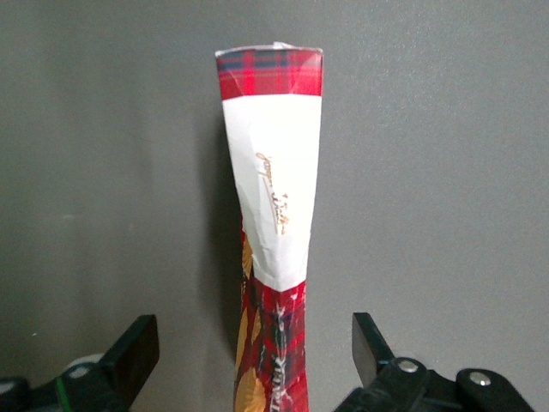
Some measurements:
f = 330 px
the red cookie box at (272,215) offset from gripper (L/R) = Right 10 millimetres
